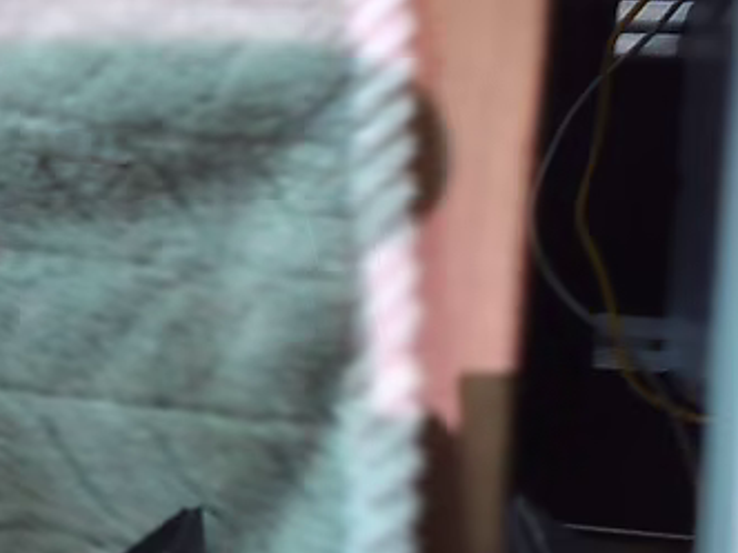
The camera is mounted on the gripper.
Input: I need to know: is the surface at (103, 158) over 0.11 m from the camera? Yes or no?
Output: yes
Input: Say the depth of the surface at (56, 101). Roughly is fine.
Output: roughly 0.15 m
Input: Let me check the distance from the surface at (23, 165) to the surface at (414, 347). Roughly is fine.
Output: roughly 0.07 m
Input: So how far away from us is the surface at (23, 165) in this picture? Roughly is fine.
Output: roughly 0.16 m
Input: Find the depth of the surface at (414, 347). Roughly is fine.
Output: roughly 0.15 m
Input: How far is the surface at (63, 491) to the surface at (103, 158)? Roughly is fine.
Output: roughly 0.05 m
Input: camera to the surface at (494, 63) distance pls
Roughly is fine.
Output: roughly 0.16 m
